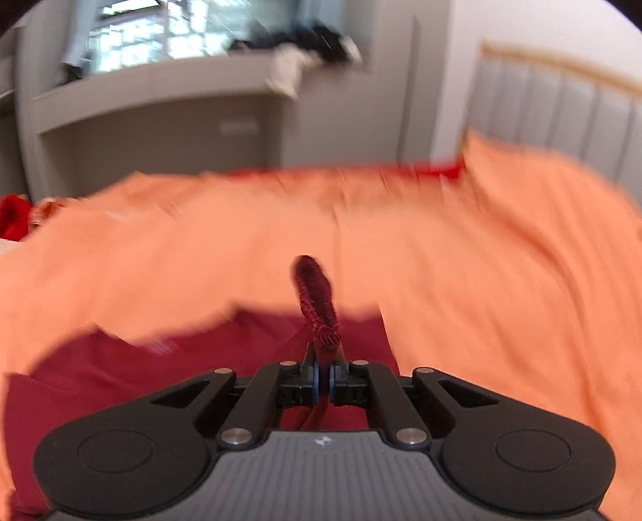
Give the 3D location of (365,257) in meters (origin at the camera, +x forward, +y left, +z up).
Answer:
(0.390, -0.053, 0.027)

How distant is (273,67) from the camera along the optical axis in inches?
46.17

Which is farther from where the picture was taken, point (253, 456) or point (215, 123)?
point (215, 123)

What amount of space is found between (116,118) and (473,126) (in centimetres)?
203.3

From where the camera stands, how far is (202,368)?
0.232 m

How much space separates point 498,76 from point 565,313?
48.35 inches

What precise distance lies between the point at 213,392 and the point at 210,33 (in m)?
2.475

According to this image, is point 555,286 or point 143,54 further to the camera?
point 143,54

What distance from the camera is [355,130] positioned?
155.5 cm

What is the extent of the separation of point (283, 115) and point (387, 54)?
70.2 centimetres

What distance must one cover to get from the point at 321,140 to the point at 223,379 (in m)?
1.640

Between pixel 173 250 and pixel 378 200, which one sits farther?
pixel 378 200

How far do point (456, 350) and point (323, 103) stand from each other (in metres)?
1.513

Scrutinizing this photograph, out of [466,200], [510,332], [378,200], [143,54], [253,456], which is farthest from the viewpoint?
[143,54]

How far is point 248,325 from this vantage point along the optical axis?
10.74 inches

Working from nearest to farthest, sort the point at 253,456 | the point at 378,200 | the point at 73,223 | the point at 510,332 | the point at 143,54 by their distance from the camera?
the point at 253,456 < the point at 510,332 < the point at 73,223 < the point at 378,200 < the point at 143,54

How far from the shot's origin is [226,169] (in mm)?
1883

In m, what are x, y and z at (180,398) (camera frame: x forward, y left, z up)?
(0.078, 0.044, -0.037)

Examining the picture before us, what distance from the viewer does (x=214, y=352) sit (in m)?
0.248

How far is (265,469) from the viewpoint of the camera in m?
0.049

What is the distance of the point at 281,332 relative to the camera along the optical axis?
0.881ft

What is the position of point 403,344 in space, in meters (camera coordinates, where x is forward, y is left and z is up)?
(0.274, -0.075, -0.064)

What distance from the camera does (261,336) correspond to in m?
0.263
